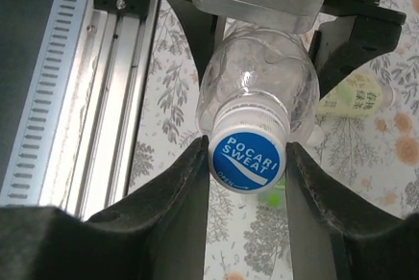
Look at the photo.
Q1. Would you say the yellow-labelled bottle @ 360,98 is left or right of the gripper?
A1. Right, as far as I can tell.

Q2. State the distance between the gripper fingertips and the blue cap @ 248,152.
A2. It measures 1.4 cm.

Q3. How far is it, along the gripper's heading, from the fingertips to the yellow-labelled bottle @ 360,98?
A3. 24.2 cm in the pointing direction.

